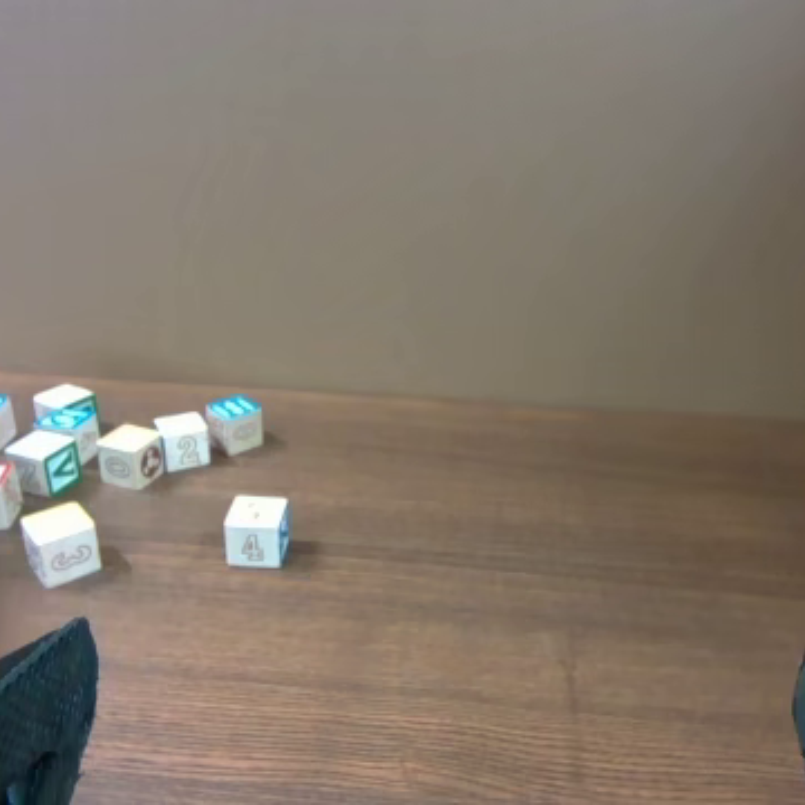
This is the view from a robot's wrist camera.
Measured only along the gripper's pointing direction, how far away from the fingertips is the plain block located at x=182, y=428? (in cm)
Roughly 37.1 cm.
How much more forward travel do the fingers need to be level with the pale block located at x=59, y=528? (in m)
Roughly 0.247 m.
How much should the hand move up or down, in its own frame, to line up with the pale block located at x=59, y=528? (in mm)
Down 150 mm.
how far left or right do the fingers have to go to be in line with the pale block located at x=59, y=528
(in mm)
Left 208 mm.
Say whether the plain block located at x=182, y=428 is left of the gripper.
Yep.
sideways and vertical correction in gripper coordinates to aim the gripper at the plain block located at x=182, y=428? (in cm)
Left 18.4 cm and down 15.2 cm.
